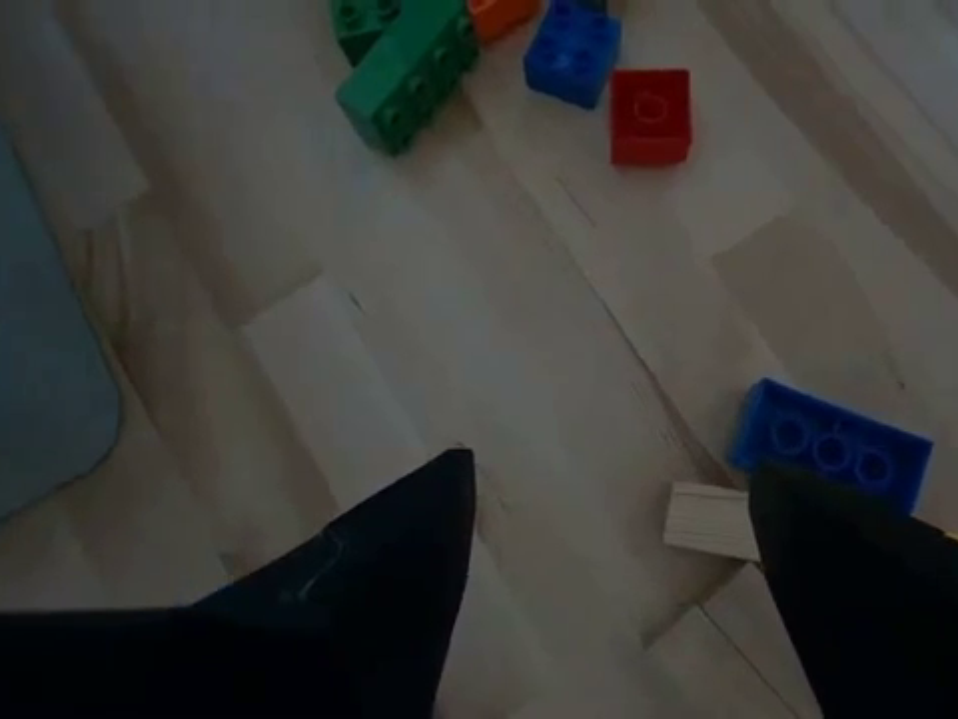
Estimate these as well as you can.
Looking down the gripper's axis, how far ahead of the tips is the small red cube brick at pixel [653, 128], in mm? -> 180 mm along the approach axis.
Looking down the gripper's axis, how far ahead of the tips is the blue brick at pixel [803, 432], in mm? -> 117 mm along the approach axis.
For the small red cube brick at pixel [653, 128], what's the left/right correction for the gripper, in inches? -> Estimate: 1.1 in to the right.
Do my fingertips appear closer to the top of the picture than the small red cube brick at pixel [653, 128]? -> No.
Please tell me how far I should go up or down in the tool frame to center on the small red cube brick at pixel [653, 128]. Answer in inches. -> You'd move 2.1 in up.
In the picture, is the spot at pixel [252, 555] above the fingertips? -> No.
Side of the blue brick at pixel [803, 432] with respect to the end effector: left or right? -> For the blue brick at pixel [803, 432], it's right.
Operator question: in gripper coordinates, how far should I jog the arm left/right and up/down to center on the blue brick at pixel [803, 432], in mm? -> Move 78 mm to the right and 51 mm down.
